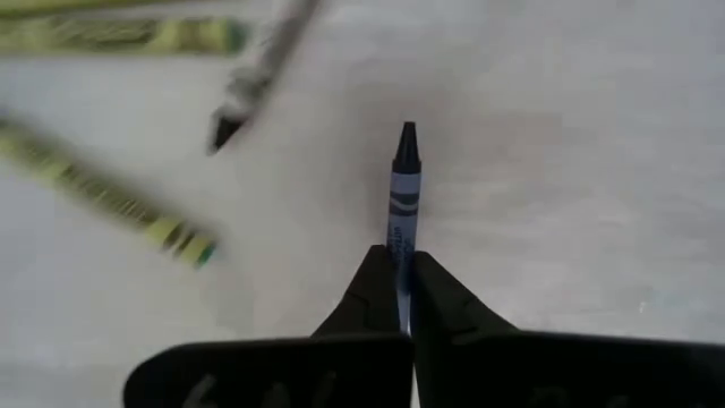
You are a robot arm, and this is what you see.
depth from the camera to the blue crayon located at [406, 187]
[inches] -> approx. 3.9 inches
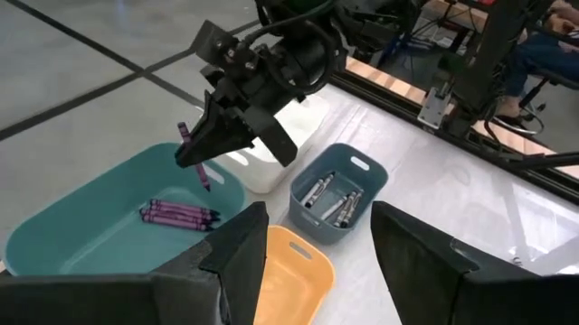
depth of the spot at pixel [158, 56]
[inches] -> approx. 81.5 inches
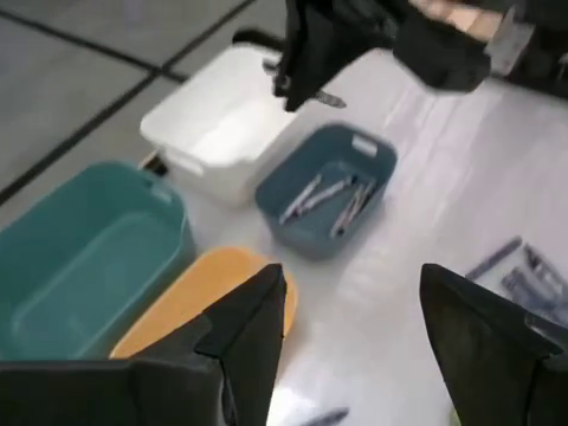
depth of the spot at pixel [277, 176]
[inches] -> approx. 16.6 inches
